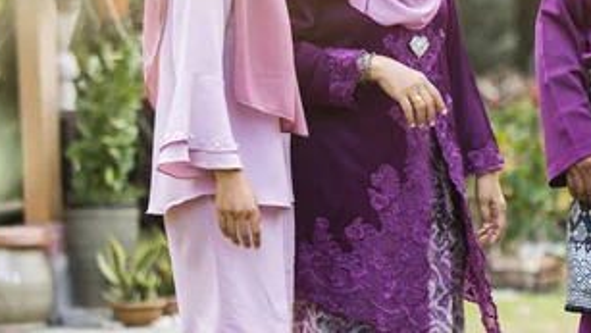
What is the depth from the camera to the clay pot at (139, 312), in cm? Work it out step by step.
Opposite edges: (109, 306), (168, 301)
Actual span across the line of sight: about 30.5 cm
Apparent span = sqrt((168 - 109)^2 + (306 - 301)^2) = 59 px
Focal length: about 2040 px
Depth = focal length * actual span / apparent span = 2040 * 30.5 / 59 = 1054.6 cm
